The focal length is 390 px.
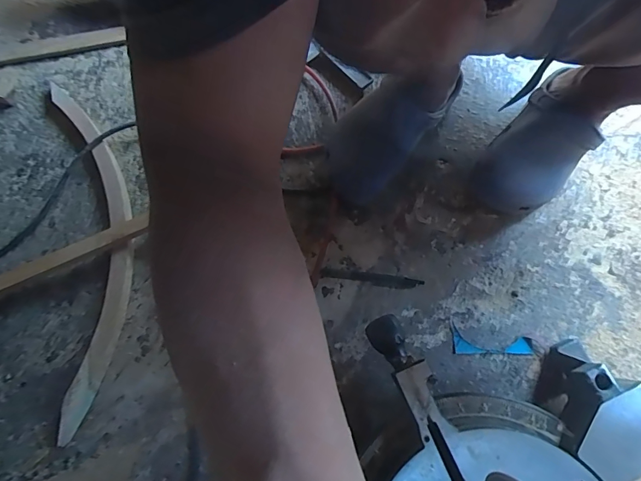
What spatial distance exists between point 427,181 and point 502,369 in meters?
0.27

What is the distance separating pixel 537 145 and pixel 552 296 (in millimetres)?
199

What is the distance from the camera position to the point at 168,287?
183mm

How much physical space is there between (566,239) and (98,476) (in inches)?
26.23

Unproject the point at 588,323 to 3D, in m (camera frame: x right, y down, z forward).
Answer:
(0.347, 0.108, 0.512)

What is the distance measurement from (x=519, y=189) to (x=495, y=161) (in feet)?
0.16

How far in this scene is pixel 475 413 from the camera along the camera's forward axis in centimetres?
42.2

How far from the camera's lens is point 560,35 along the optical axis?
0.40 m

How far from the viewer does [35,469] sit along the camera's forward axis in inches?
18.04

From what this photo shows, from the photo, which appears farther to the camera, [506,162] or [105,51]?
[105,51]

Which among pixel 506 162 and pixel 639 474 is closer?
pixel 639 474

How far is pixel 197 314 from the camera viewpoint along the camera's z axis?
17.1 centimetres

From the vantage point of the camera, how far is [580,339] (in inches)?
19.74

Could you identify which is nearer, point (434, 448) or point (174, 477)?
point (434, 448)

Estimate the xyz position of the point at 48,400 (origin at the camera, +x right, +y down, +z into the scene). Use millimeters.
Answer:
(-331, 195, 481)

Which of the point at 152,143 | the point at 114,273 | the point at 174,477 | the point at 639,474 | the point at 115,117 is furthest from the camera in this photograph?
the point at 115,117

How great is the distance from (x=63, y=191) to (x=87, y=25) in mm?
310

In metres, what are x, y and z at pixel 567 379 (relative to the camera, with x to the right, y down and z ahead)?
(0.303, 0.170, 0.484)

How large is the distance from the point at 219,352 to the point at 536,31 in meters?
0.45

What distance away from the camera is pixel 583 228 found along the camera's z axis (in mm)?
552

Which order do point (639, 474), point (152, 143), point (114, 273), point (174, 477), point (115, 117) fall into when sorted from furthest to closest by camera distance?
point (115, 117) > point (114, 273) > point (174, 477) > point (639, 474) > point (152, 143)

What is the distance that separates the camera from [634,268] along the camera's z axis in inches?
21.02

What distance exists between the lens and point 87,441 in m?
0.47
